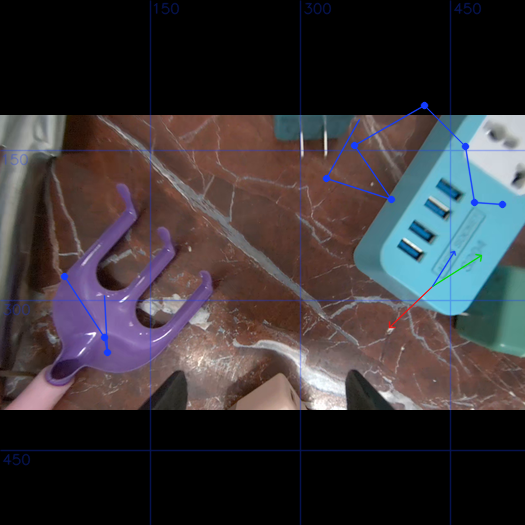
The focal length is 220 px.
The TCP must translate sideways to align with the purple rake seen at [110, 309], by 9.1 centimeters to the left.
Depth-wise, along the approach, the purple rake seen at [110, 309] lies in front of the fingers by 4.2 centimeters.
